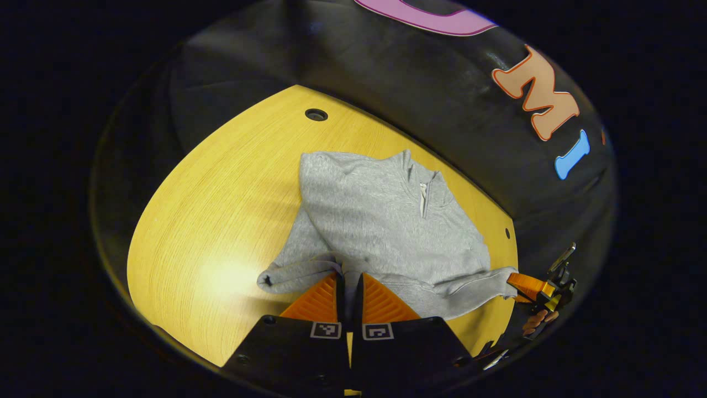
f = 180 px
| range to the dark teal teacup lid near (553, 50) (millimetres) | not visible |
| camera range to the grey quarter-zip sweatshirt near (387, 220) (millimetres) | 261 |
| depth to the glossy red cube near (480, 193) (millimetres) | not in view |
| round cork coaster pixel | no round cork coaster in this image |
